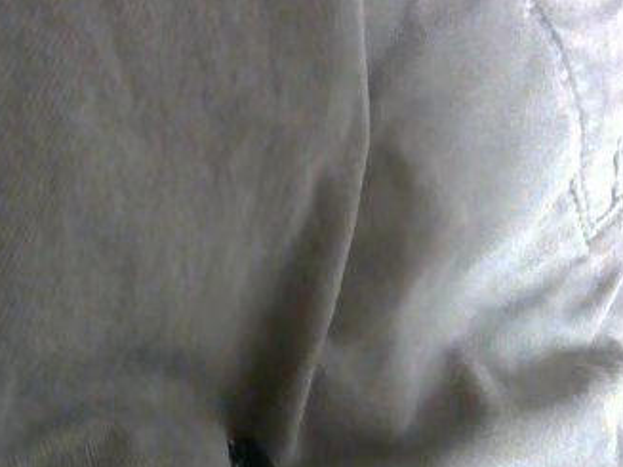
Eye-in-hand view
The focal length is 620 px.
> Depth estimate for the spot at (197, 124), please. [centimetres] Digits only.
9.8
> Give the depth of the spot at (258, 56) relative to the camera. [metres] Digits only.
0.104
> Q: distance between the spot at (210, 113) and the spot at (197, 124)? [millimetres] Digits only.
3
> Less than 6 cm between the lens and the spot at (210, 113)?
no
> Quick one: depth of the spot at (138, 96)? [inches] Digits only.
3.6
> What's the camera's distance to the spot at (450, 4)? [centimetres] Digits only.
14.3
